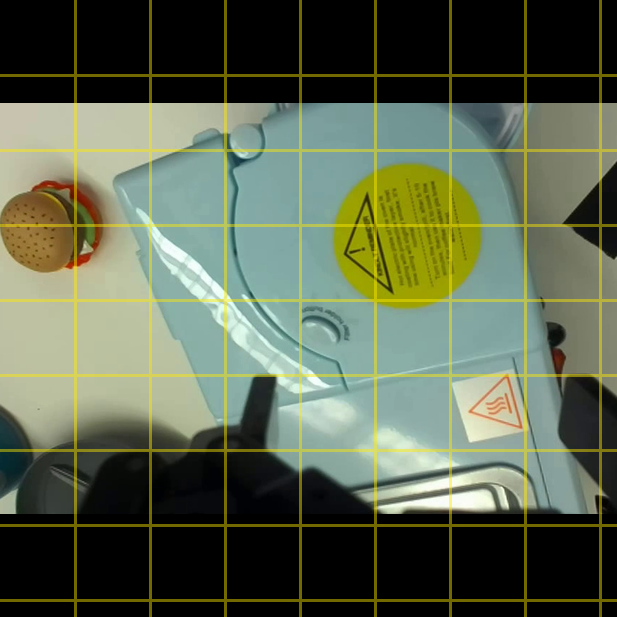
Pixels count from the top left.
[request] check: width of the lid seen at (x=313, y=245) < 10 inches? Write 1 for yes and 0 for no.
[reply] 1
